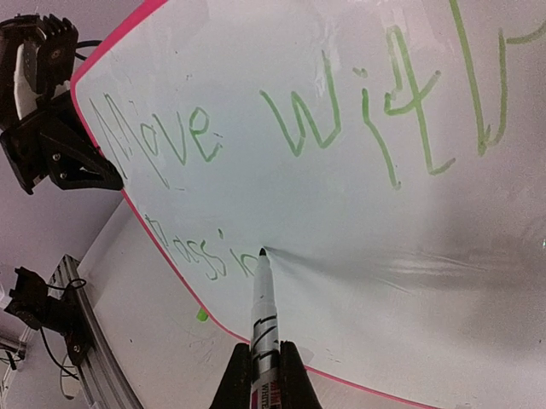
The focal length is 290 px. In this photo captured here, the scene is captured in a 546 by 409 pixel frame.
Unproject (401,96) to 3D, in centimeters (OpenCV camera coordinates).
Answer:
(3.3, -2.7, 6.4)

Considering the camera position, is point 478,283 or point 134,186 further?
point 134,186

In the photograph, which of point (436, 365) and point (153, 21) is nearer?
point (153, 21)

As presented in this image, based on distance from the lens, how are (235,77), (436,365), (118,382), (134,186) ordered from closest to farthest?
(235,77), (436,365), (134,186), (118,382)

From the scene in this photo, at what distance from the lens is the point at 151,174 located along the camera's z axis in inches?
6.29

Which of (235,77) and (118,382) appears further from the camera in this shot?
(118,382)

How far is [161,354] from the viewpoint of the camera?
34.4cm

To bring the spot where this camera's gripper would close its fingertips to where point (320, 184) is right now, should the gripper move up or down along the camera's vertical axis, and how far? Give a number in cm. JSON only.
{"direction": "up", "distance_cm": 5.8}

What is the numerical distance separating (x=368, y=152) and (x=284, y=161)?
0.098ft

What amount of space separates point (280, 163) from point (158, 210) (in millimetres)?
116

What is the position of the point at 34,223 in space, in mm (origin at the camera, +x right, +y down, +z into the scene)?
(-528, 42, 525)

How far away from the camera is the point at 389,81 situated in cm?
6.3

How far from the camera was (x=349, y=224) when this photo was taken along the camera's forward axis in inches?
3.94

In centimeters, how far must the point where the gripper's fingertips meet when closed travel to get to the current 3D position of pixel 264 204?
5.8

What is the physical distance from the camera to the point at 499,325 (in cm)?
8.4

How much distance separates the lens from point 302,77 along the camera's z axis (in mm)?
76

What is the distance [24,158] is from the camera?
17.1cm

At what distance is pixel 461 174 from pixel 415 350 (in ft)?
0.35

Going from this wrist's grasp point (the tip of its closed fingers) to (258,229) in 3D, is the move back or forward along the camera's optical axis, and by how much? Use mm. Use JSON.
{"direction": "forward", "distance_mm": 39}

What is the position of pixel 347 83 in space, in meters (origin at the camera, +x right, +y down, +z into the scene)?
(0.021, -0.031, 0.069)

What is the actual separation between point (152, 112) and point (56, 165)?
13.8 centimetres

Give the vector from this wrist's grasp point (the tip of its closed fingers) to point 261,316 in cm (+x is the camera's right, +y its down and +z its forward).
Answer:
(-0.4, -1.0, 1.1)

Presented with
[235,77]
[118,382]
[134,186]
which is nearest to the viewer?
[235,77]

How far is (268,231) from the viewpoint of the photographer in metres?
0.13

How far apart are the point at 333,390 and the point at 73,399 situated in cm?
54.4

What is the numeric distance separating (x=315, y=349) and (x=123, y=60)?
8.39 inches

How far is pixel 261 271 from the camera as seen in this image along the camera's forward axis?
126 mm
